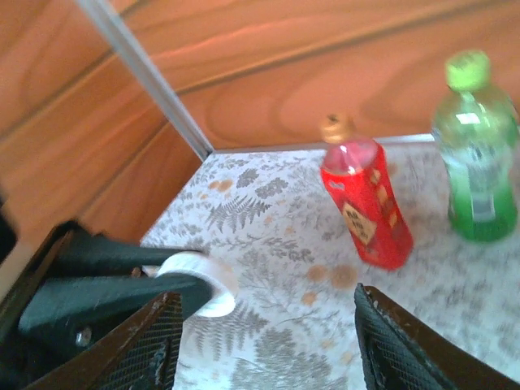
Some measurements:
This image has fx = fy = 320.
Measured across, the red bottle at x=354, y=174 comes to 6.1 cm.
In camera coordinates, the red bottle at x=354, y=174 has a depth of 30.2 cm.
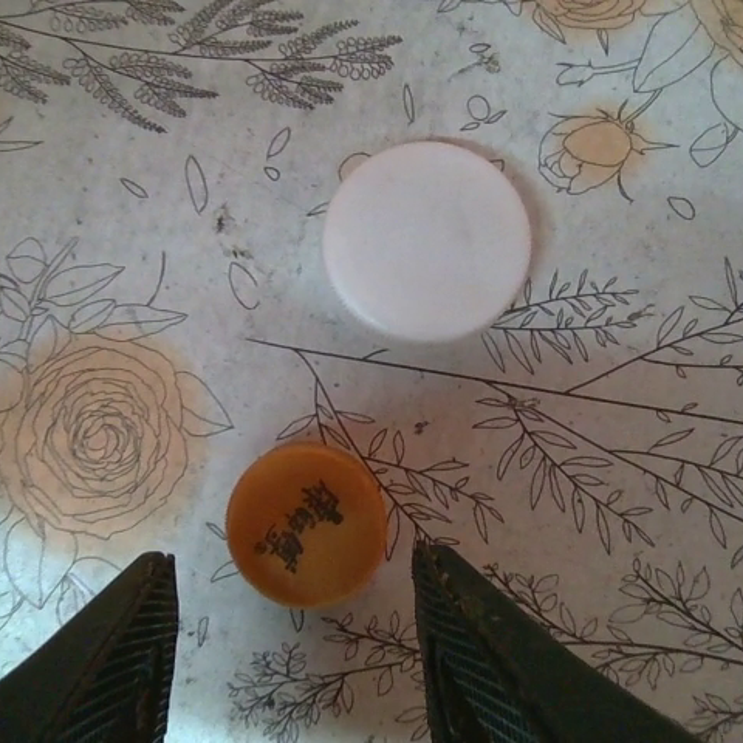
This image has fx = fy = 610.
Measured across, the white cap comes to 3.8 cm.
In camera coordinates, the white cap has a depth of 11.3 cm.
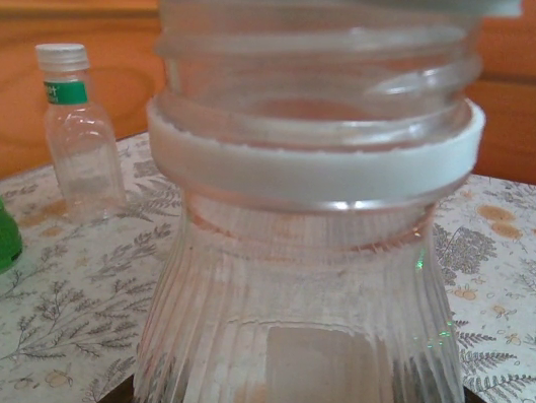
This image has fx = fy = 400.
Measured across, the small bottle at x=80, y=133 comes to 5.8 cm.
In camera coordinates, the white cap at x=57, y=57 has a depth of 33.3 cm.
